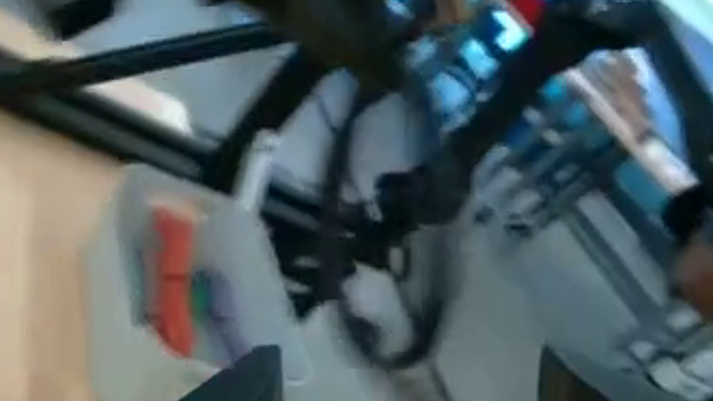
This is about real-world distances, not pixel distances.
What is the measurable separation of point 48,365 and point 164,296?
0.106 meters

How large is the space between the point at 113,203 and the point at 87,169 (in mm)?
137

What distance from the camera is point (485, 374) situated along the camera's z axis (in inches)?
118.61

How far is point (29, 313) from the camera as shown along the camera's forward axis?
484 millimetres

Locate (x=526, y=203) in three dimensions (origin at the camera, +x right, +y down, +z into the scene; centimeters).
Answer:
(110.3, 2.7, 456.2)

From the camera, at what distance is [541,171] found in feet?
14.792

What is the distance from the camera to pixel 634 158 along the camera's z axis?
401.3cm

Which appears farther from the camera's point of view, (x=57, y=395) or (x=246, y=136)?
(x=246, y=136)

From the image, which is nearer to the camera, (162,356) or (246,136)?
(162,356)

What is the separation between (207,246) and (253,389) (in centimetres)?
54.5

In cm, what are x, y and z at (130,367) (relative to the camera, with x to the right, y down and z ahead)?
(-15.1, 11.2, 45.6)

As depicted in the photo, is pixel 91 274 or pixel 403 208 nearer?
pixel 91 274

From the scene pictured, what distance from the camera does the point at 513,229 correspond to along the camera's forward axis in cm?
461.8

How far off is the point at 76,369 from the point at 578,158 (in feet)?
14.006

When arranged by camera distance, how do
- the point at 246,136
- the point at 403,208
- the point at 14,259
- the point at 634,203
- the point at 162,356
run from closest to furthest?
the point at 162,356 < the point at 14,259 < the point at 246,136 < the point at 403,208 < the point at 634,203

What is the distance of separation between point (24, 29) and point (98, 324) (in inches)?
15.90

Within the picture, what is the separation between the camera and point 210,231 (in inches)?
24.28

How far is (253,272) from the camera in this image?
0.602m

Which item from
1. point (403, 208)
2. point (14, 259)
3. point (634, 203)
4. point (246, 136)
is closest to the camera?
point (14, 259)

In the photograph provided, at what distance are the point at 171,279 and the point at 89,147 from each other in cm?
20.2

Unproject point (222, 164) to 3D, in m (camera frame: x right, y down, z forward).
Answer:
(-0.142, -0.037, 0.744)

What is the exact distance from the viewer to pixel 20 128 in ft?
2.057

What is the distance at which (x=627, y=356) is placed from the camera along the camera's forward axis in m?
4.006
